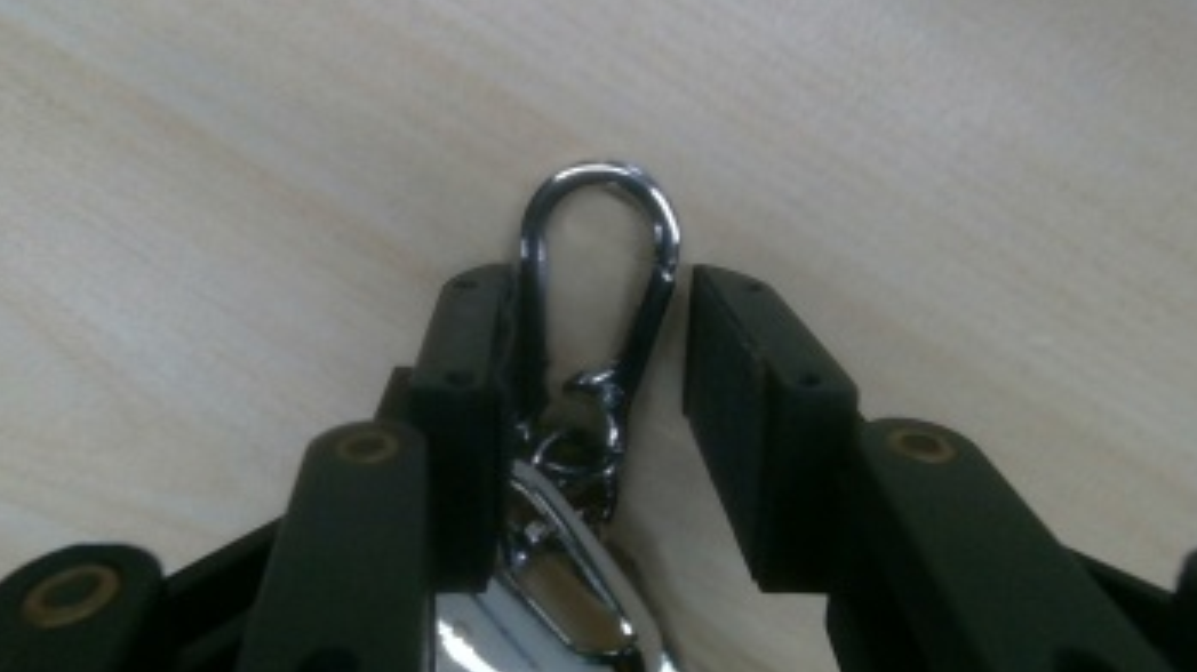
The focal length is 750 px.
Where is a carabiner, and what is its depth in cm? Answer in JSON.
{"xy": [574, 454], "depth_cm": 9.2}
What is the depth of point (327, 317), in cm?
10.8
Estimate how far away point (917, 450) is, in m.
0.065
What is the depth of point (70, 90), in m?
0.103
